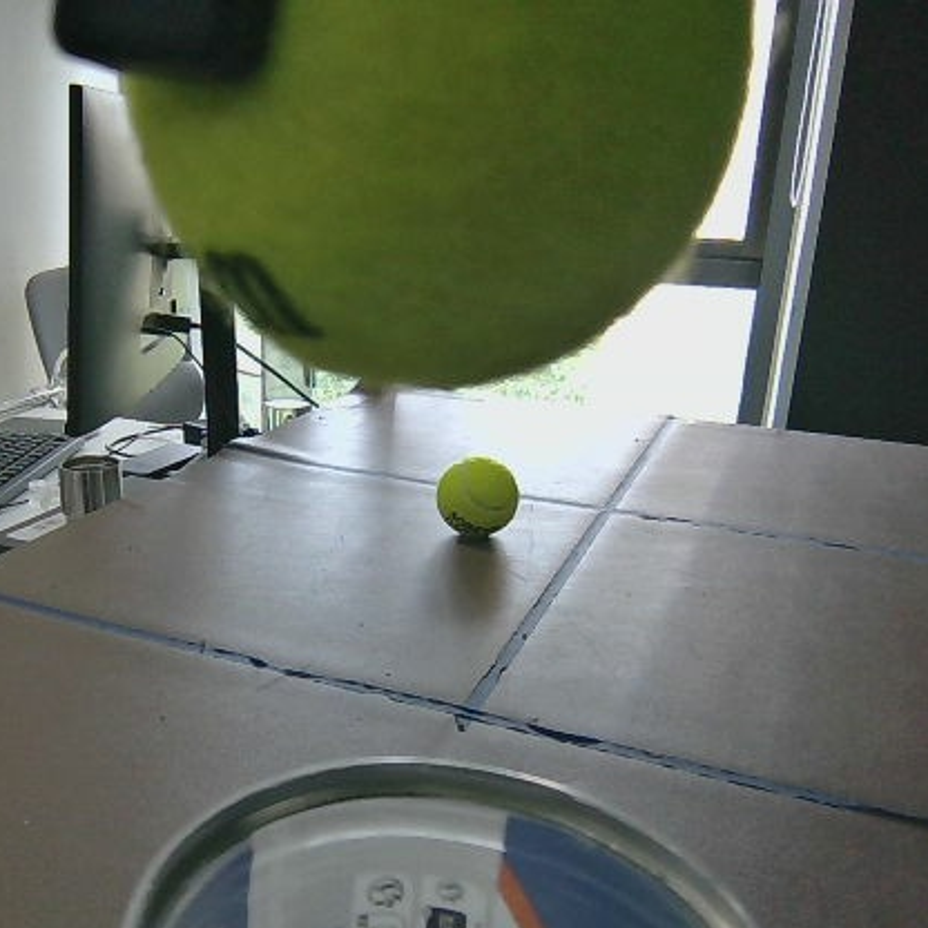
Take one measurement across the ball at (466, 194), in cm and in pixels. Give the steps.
Actual span ≈ 6.8 cm
Endpoints: (155, 194), (714, 194)
Apparent span = 714 − 155 = 559 px
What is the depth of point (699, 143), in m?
0.12
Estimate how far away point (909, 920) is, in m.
0.43
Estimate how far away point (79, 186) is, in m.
0.94
